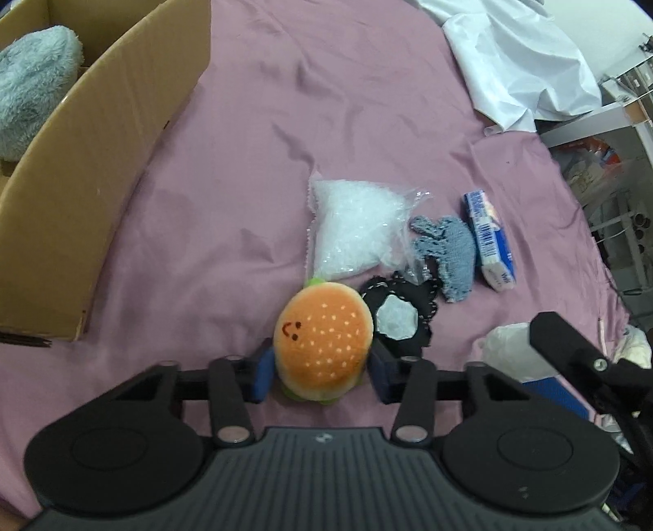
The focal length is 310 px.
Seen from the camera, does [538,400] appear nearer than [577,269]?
Yes

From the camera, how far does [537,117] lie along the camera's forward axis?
0.440 meters

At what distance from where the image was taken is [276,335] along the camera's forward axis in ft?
0.438

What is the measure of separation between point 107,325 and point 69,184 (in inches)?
3.26

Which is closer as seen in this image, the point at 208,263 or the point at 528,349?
the point at 528,349

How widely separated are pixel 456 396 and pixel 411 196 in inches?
5.24

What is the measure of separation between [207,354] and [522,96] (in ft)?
2.144

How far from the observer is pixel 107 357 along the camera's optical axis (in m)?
0.126

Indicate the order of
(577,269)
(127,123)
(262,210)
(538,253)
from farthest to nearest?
1. (577,269)
2. (538,253)
3. (262,210)
4. (127,123)

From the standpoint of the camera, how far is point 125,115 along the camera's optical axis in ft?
0.324

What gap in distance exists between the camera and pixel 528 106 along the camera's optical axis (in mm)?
429

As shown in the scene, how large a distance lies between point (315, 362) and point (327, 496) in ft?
0.260

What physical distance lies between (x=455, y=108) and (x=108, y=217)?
1.157ft

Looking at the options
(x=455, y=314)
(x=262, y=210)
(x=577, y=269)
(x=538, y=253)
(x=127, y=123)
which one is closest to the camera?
(x=127, y=123)

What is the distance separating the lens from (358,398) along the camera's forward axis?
16.4 centimetres

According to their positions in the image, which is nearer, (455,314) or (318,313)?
(318,313)

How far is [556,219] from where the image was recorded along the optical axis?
0.325 meters

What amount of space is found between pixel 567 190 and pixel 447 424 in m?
0.444

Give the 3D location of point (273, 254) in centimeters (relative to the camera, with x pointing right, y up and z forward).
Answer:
(-2.8, 1.0, 17.0)

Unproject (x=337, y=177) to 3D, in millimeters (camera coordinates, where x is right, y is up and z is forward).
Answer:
(10, 65, 199)

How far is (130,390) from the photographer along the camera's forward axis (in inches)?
2.86

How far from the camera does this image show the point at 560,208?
0.339 meters

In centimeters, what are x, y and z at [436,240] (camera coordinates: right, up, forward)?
(7.8, 2.2, 19.7)
